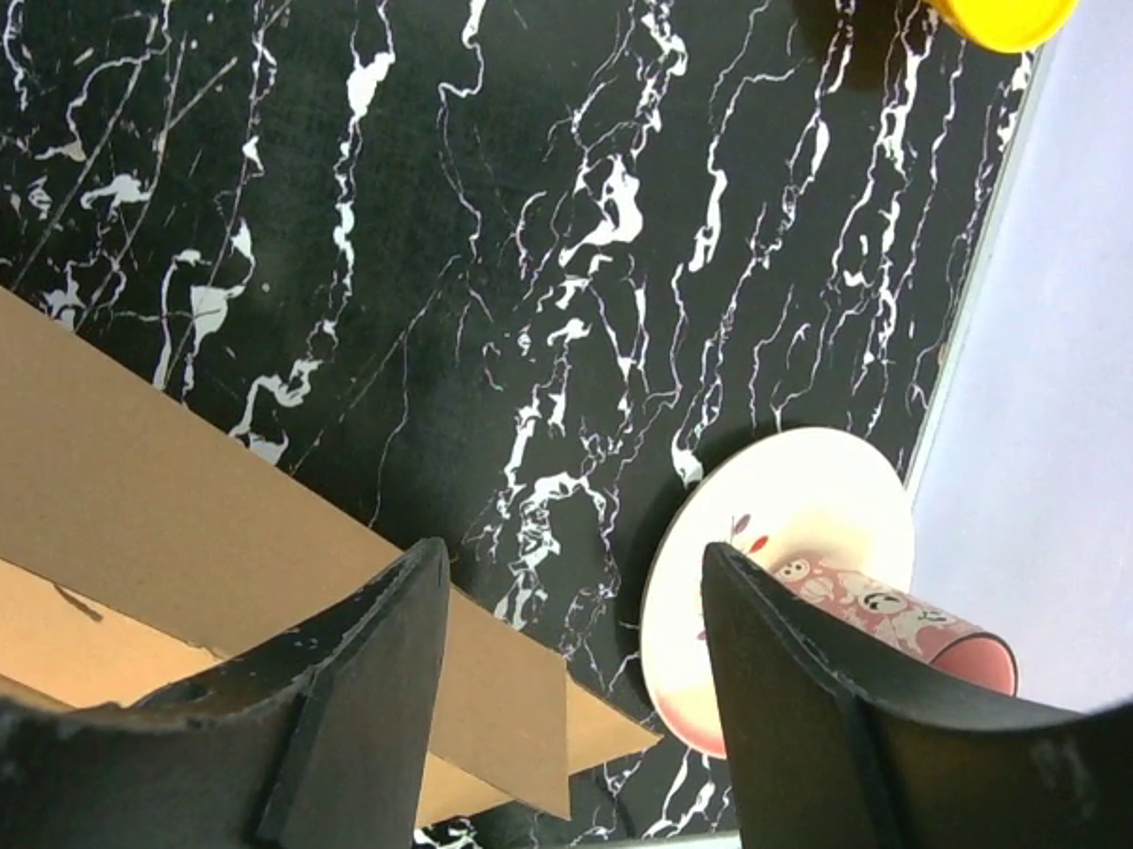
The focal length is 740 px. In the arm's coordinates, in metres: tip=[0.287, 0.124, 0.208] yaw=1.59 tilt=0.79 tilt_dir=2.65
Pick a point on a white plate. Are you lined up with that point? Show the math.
White plate: pixel (810, 488)
Going straight down, the gripper lands at: (381, 423)
Offset right in the image ≈ 0.245 m
Offset up in the image ≈ -0.058 m
Image right, in the arm's axes = (cos(yaw), sin(yaw)) = (cos(1.59), sin(1.59)) = (-0.019, 1.000)
Image up, in the arm's axes = (-sin(yaw), cos(yaw)) = (-1.000, -0.019)
Move = offset right × image right + offset up × image up = 0.245 × (-0.019, 1.000) + (-0.058) × (-1.000, -0.019) = (0.053, 0.246) m
Target = tip + move = (0.287, 0.124) + (0.053, 0.246) = (0.340, 0.370) m
Length of the move = √(0.053² + 0.246²) = 0.252 m
Lined up (within 0.02 m)? 0.252 ≥ 0.02, so no
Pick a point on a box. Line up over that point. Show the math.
Box: pixel (145, 550)
Going straight down, the gripper lands at: (381, 423)
Offset right in the image ≈ -0.080 m
Offset up in the image ≈ -0.002 m
Image right, in the arm's axes = (cos(yaw), sin(yaw)) = (cos(1.59), sin(1.59)) = (-0.019, 1.000)
Image up, in the arm's axes = (-sin(yaw), cos(yaw)) = (-1.000, -0.019)
Move = offset right × image right + offset up × image up = -0.080 × (-0.019, 1.000) + (-0.002) × (-1.000, -0.019) = (0.004, -0.080) m
Target = tip + move = (0.287, 0.124) + (0.004, -0.080) = (0.291, 0.044) m
Length of the move = √(0.004² + (-0.080)²) = 0.080 m
Lined up to begin with (within 0.02 m)? 0.080 ≥ 0.02, so no
